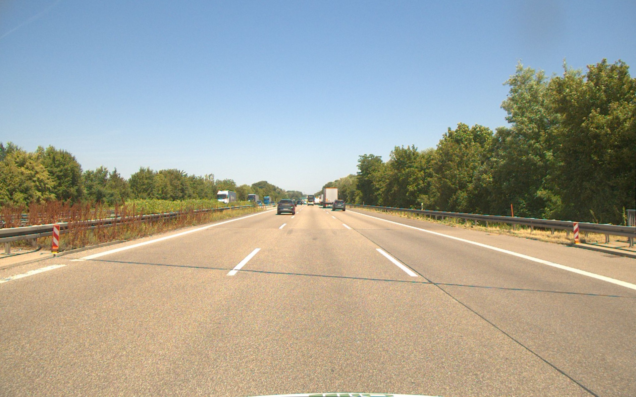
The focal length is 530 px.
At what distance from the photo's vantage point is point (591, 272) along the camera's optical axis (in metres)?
11.3

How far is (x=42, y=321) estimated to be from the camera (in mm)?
6437

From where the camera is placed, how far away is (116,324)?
250 inches

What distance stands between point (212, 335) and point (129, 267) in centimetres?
623

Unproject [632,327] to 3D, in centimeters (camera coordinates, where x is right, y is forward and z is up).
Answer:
(371, 642, -151)

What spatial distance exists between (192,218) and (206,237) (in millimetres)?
10984

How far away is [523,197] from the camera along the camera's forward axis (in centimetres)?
3256

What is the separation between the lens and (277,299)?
8.02 meters

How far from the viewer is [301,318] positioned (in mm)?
6768

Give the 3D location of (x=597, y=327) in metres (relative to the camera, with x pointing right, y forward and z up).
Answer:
(3.31, 6.45, -1.52)

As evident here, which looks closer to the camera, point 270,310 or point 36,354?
point 36,354

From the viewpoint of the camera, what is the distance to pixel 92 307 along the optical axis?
7.24 m

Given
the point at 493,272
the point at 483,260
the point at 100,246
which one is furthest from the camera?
the point at 100,246

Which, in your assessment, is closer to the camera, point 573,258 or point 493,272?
point 493,272

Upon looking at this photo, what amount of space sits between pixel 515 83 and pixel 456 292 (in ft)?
111

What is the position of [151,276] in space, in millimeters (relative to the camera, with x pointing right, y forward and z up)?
(-3271, 10214, -1479)

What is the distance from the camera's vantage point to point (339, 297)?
8.19 meters

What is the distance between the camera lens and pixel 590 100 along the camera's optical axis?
23.7 meters

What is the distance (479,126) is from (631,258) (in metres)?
42.3

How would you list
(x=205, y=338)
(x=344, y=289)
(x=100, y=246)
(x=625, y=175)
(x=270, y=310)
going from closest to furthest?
(x=205, y=338)
(x=270, y=310)
(x=344, y=289)
(x=100, y=246)
(x=625, y=175)

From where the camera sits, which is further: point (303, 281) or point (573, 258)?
point (573, 258)

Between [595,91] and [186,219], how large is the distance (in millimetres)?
21971

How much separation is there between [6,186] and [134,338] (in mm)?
60242
